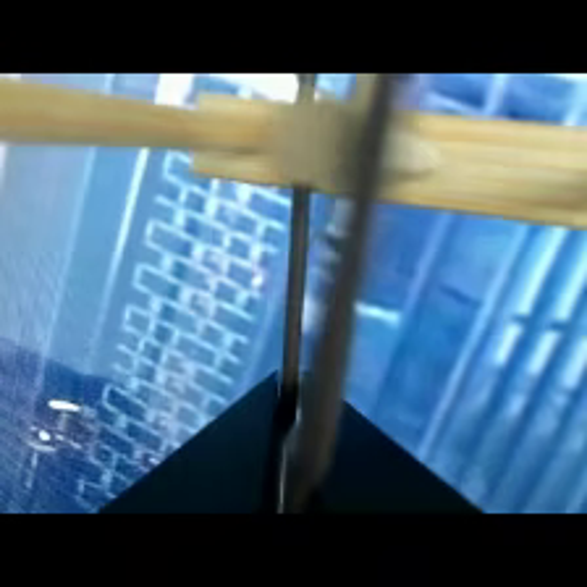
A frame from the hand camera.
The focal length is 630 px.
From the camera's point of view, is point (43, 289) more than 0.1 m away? Yes.
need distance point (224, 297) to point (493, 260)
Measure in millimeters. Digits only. 71
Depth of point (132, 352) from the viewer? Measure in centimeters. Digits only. 18.8
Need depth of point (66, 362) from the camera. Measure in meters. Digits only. 0.198
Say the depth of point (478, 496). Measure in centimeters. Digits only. 16.0
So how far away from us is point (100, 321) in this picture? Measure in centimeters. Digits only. 19.0
